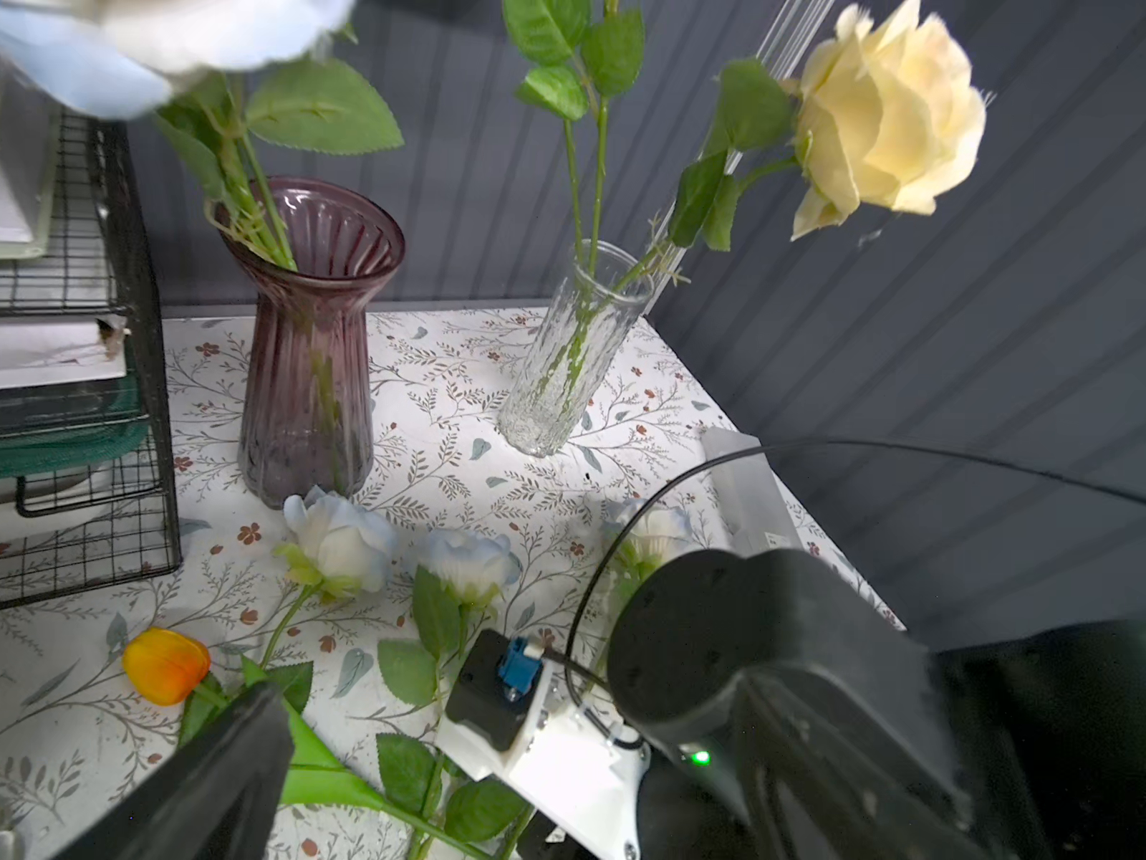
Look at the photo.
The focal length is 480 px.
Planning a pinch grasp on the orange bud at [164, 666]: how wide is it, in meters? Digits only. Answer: 0.043
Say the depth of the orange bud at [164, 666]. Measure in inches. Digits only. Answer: 10.8
